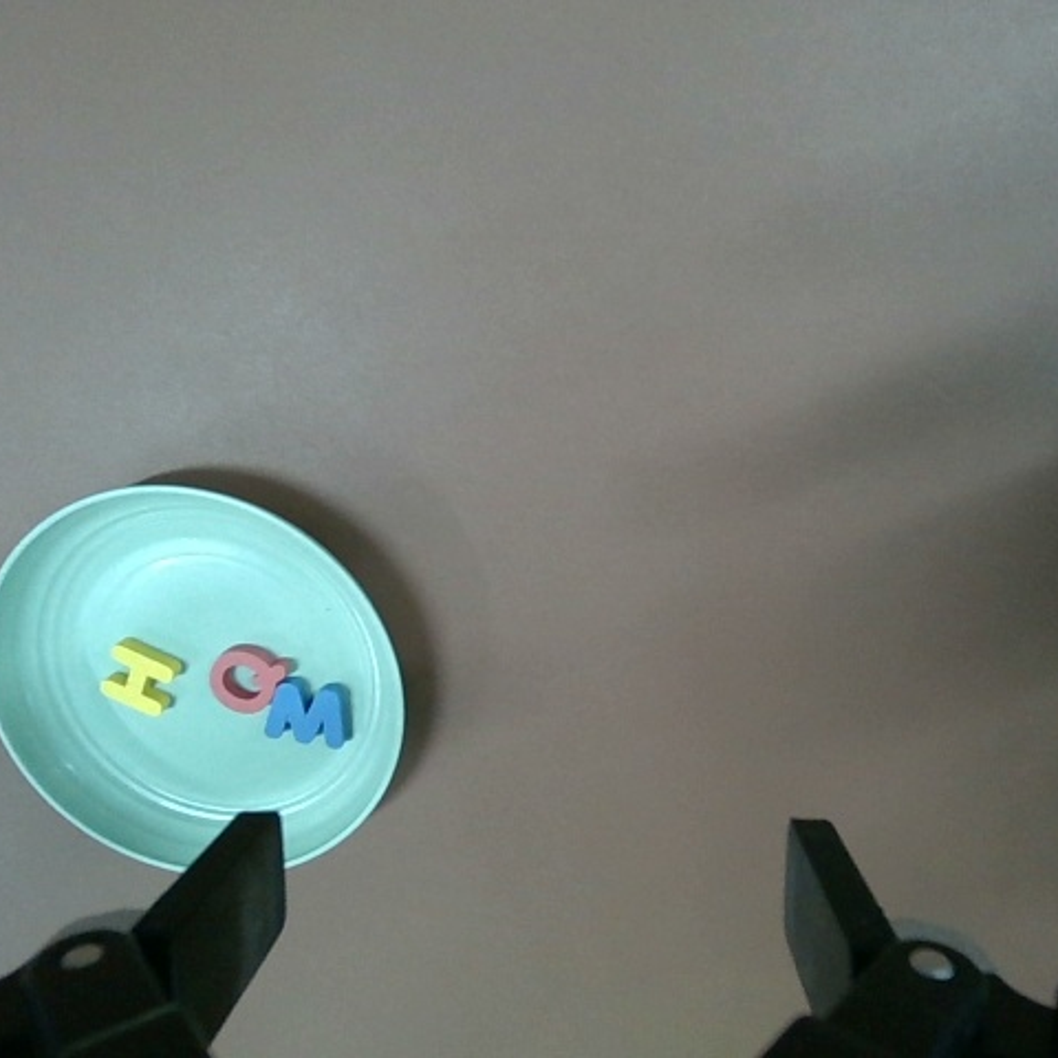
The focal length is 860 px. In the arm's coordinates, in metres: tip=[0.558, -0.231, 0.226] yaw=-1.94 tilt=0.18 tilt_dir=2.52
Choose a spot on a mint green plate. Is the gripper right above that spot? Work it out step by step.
Mint green plate: at (190, 571)
Where the gripper would land: (590, 543)
Offset right in the picture ≈ -0.186 m
Offset up in the picture ≈ -0.012 m
Picture right, in the arm's axes = (cos(yaw), sin(yaw)) = (cos(-1.94), sin(-1.94)) = (-0.361, -0.933)
Picture up, in the arm's axes = (-sin(yaw), cos(yaw)) = (0.933, -0.361)
Move = offset right · picture right + offset up · picture up = -0.186 · (-0.361, -0.933) + (-0.012) · (0.933, -0.361) = (0.056, 0.178) m
Target = tip + move = (0.558, -0.231) + (0.056, 0.178) = (0.614, -0.053) m
Length of the move = √(0.056² + 0.178²) = 0.187 m
Lined up (within 0.02 m)? 0.187 ≥ 0.02, so no
